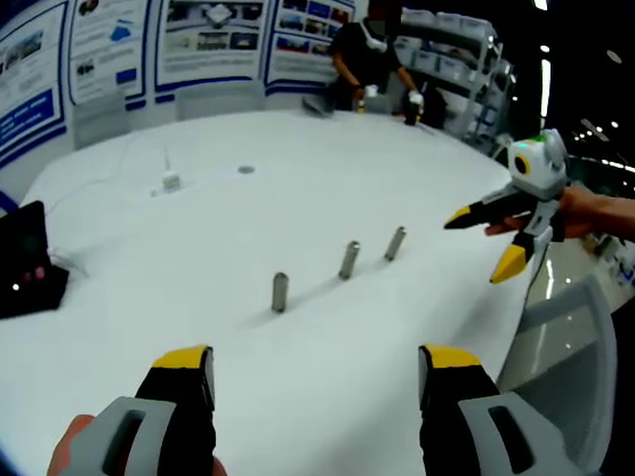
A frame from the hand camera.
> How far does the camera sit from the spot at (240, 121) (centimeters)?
82.9 cm.
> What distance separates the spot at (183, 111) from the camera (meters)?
0.797 m.
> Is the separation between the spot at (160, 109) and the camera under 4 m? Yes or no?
Yes.
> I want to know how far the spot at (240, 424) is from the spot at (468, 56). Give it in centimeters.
414.4 cm.
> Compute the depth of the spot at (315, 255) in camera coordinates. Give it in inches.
13.5 in.
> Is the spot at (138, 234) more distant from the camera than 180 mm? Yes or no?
Yes.
